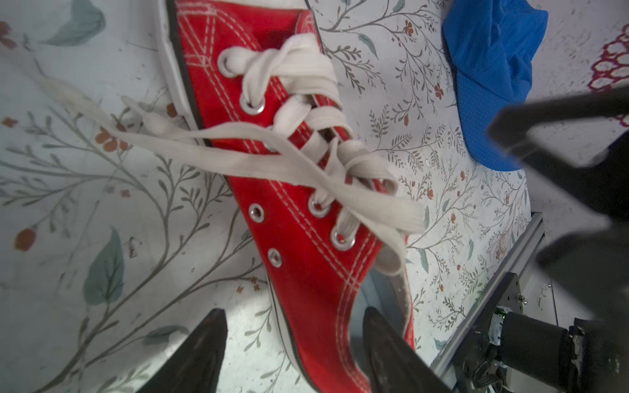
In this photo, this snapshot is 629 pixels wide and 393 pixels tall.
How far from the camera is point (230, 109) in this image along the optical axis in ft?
0.295

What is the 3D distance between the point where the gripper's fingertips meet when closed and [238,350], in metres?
0.052

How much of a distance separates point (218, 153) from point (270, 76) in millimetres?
35

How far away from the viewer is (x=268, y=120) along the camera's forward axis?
88mm

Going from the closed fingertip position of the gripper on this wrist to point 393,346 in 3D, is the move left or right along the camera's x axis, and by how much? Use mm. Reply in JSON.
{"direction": "right", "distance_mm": 31}

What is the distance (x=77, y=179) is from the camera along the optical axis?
9.2 centimetres

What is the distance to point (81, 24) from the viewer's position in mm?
94

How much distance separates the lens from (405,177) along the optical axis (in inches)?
8.68

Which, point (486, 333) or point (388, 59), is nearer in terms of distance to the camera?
point (388, 59)

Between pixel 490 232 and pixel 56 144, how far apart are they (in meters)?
0.466

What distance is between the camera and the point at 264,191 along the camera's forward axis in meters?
0.090

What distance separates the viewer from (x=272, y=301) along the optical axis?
13.1 cm

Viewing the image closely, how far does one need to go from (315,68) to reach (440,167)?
231mm

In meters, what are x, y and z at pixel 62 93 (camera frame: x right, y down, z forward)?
(-0.098, -0.039, 0.090)

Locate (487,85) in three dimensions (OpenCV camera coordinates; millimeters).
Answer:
(243, -131, 283)

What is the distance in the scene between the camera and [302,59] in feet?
0.309

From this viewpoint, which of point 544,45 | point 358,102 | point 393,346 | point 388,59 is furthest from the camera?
point 544,45

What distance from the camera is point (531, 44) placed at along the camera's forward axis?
305mm

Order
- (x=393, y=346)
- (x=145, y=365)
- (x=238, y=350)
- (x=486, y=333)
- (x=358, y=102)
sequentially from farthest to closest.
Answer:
(x=486, y=333) > (x=358, y=102) > (x=238, y=350) > (x=145, y=365) > (x=393, y=346)

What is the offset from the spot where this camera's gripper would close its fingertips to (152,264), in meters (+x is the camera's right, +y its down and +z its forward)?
(-0.069, -0.019, 0.008)

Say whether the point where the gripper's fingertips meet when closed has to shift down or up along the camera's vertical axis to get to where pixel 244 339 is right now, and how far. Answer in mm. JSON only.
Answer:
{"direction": "down", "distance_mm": 25}

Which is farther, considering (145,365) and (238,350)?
(238,350)

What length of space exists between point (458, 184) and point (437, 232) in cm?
8.1

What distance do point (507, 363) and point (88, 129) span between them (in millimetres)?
453

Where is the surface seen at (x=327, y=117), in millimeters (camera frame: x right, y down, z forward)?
(12, -30, 92)

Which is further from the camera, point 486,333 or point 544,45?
point 544,45

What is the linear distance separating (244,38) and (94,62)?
6.7 centimetres
